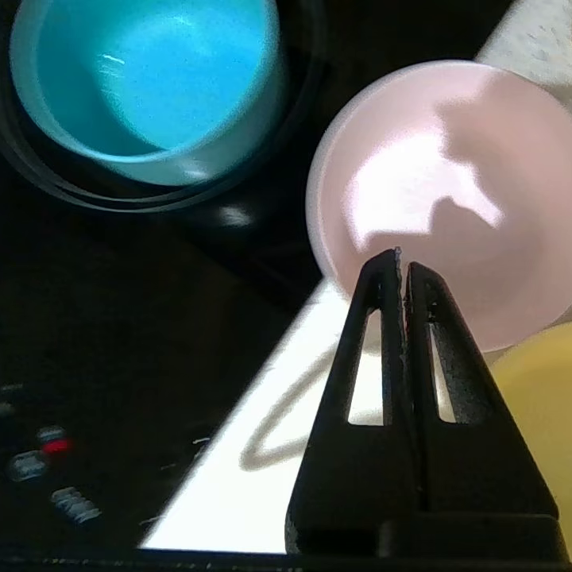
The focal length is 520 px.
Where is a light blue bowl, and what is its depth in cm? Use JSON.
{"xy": [150, 76], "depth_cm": 25.8}
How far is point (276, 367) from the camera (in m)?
0.249
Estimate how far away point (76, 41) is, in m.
0.236
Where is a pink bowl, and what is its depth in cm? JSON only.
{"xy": [454, 177], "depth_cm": 24.5}
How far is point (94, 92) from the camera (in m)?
0.246
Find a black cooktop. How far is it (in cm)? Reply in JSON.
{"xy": [62, 330], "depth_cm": 25.7}
